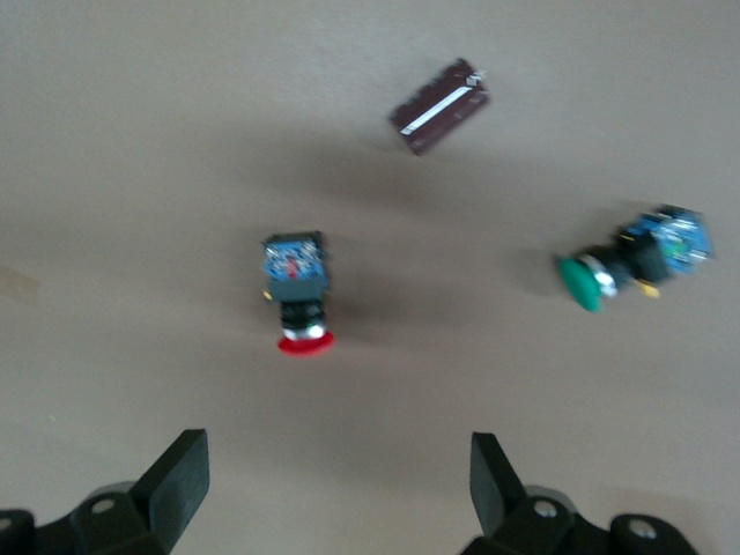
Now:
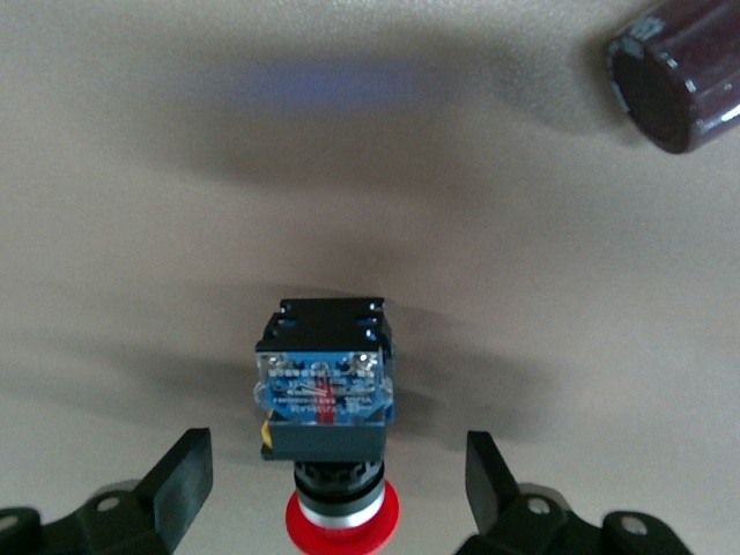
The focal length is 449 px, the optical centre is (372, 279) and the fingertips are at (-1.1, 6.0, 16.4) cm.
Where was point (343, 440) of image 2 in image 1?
[300, 287]
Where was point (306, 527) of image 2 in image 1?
[287, 343]
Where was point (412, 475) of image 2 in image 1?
[348, 330]
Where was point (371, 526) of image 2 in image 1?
[320, 342]
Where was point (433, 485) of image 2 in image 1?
[360, 334]
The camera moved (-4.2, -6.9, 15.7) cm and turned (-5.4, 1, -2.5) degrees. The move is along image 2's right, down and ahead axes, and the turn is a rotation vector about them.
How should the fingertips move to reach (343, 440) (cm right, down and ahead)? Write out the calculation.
Match in image 1: (300, 287)
Lens distortion: small
Corrected for the turn = (300, 287) rotated by (5.4, -1, 2.5) degrees = (292, 241)
Disparity in y = 241 − 440 = -199 px
Pixels from centre = 241 − 279 = -38 px
Depth = (focal length × move down − pixels from centre × move ahead) / disparity = (449 × (-6.9) − (-38) × 15.7) / (-199) = (-3098.1 − (-596.6)) / (-199) = -2501.5 / (-199) = 12.6 cm
Right of the camera = (x − centre x) × depth / focal length = (343 − 372) × 12.6 / 449 = -0.8 cm
Down from the camera = (y − centre y) × depth / focal length = (440 − 279) × 12.6 / 449 = 4.5 cm
From the fingertips = (right, down, depth) − fingertips = (-0.8, 4.5, 12.6) − (-1.1, 6.0, 16.4) = (0.3, -1.5, -3.8) cm
Between the fingers? no
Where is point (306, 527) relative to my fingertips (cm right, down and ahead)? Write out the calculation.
Match in image 1: (287, 343)
Lens distortion: small
Corrected for the turn = (287, 343) rotated by (5.4, -1, 2.5) degrees = (278, 297)
Disparity in y = 297 − 527 = -230 px
Pixels from centre = 297 − 279 = 18 px
Depth = (focal length × move down − pixels from centre × move ahead) / disparity = (449 × (-6.9) − 18 × 15.7) / (-230) = (-3098.1 − 282.6) / (-230) = -3380.7 / (-230) = 14.7 cm
Right of the camera = (x − centre x) × depth / focal length = (306 − 372) × 14.7 / 449 = -2.2 cm
Down from the camera = (y − centre y) × depth / focal length = (527 − 279) × 14.7 / 449 = 8.1 cm
From the fingertips = (right, down, depth) − fingertips = (-2.2, 8.1, 14.7) − (-1.1, 6.0, 16.4) = (-1.1, 2.1, -1.7) cm
Between the fingers? no
